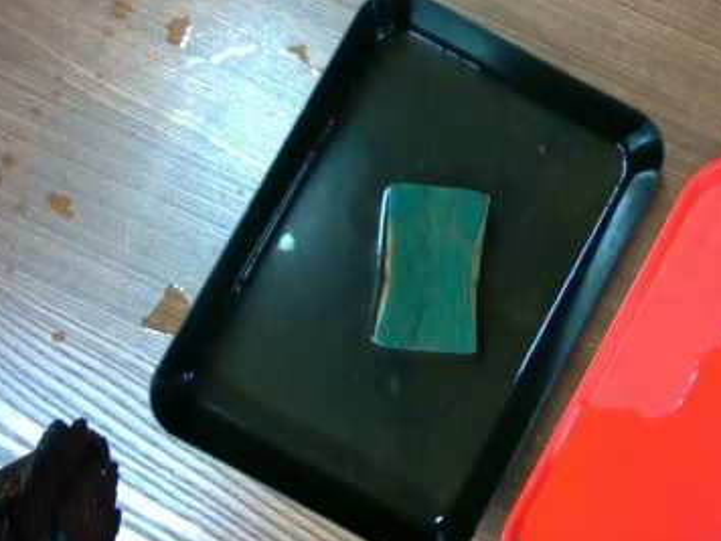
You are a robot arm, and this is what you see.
By how much, and which way, is the black tray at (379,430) off to the side of the gripper, in inches? Reply in plain English.
The TCP must translate sideways to align with the black tray, by 1.4 inches left.

So how far away from us is the black tray in this picture, in inches? Reply in plain English.
The range from the camera to the black tray is 14.9 inches.

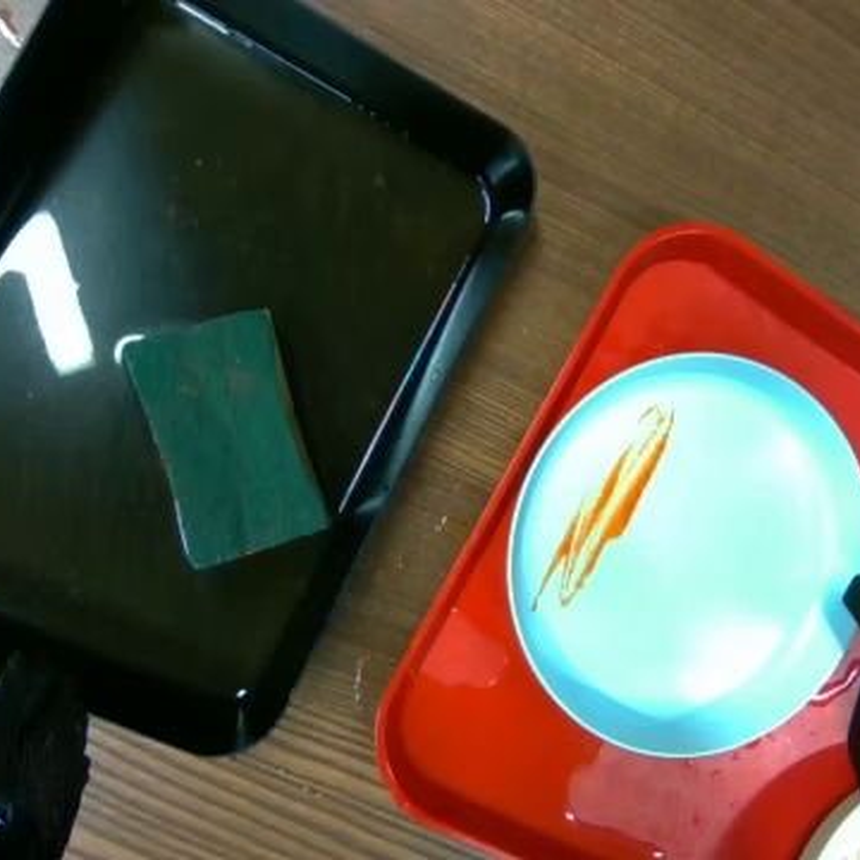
By how much, and which way, is the green sponge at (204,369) off to the side of the gripper, in inches? Reply in plain English.
The TCP must translate sideways to align with the green sponge, by 3.9 inches left.

So how far away from us is the black tray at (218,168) in this picture, in inches? Reply in plain English.
The range from the camera to the black tray is 12.6 inches.

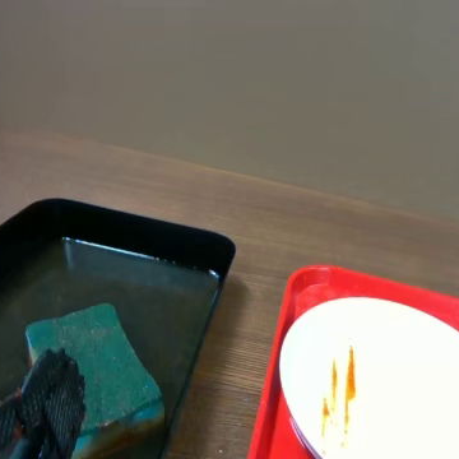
By how much, and which way, is the deep black tray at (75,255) off to the side of the gripper, in inches? Reply in plain English.
The TCP must translate sideways to align with the deep black tray, by 7.6 inches left.

So how far away from us is the deep black tray in this picture, in inches? Reply in plain English.
The range from the camera to the deep black tray is 14.7 inches.

